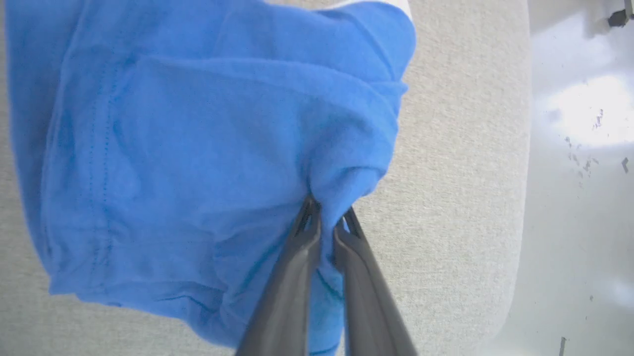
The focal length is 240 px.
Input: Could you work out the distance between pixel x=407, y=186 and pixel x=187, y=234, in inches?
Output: 5.6 in
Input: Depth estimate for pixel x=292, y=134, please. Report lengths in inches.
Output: 3.6 in
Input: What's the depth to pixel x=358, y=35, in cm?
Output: 9.4 cm
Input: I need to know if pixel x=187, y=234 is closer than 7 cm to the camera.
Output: No
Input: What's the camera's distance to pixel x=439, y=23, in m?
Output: 0.190 m
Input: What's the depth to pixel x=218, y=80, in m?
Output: 0.092 m
